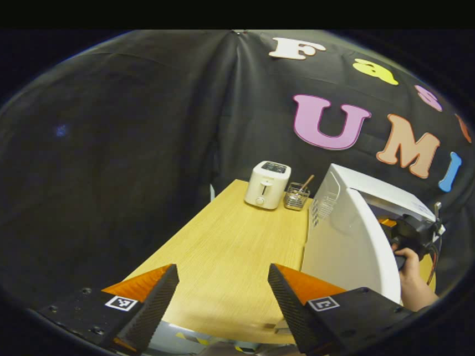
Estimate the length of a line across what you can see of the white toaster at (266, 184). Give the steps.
True size: about 13.5 cm
Edges: (249, 179), (284, 190)
Size in pixels = sqrt((284 - 249)^2 + (190 - 179)^2) = 37 px
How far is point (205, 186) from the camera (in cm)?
91.3
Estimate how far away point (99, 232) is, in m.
0.42
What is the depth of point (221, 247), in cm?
45.9
